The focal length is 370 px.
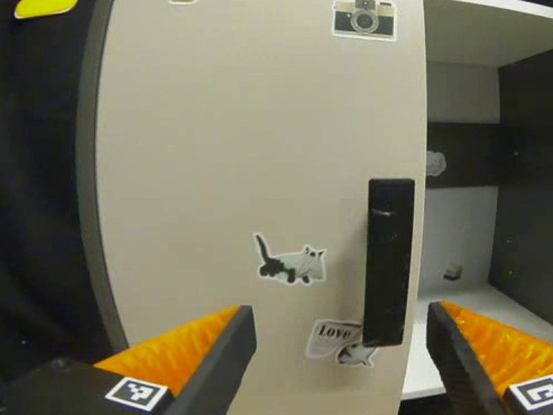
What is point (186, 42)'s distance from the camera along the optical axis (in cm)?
23.2

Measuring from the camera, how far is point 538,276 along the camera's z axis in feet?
1.363

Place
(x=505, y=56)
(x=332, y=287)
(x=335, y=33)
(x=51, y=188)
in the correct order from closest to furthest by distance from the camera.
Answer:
1. (x=335, y=33)
2. (x=332, y=287)
3. (x=505, y=56)
4. (x=51, y=188)

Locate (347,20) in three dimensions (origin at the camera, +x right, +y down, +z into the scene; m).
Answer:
(0.047, -0.150, 0.220)

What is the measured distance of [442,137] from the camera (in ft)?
1.693

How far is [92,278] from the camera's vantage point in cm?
28.1

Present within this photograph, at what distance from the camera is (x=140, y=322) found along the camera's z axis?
28.7 centimetres

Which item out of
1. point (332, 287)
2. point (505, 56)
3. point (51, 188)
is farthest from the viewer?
point (51, 188)

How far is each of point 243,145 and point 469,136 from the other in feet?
1.416

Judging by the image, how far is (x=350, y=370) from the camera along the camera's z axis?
0.931ft

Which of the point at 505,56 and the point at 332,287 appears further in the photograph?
the point at 505,56

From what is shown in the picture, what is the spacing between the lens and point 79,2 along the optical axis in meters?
0.561

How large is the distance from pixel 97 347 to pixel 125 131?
0.776m

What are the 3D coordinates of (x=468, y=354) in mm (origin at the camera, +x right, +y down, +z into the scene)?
(61, 61, 101)

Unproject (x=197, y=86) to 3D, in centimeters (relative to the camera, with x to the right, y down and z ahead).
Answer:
(-5.9, -9.4, 23.8)

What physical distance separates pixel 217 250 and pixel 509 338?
0.205m

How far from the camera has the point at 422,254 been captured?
22.40 inches

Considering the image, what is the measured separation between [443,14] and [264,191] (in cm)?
27.0

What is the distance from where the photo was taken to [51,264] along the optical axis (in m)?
0.703

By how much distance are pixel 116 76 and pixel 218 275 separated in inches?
7.37

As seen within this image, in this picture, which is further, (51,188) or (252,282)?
(51,188)

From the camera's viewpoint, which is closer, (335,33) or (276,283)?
(335,33)

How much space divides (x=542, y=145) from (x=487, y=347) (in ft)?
1.423
